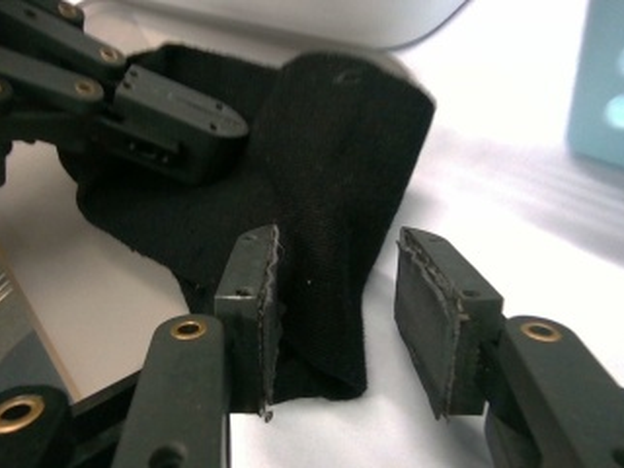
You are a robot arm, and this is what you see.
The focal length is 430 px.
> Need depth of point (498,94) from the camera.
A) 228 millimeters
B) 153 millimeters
B)
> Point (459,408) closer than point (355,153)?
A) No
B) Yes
B)
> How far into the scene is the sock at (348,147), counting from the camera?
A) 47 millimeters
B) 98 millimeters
B)
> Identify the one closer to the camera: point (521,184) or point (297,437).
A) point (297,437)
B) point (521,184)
A)
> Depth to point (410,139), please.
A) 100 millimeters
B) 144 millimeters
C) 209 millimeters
A)
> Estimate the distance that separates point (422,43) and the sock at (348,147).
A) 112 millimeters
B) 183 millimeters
A)
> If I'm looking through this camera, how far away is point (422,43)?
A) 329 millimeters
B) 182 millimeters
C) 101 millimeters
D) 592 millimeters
B)
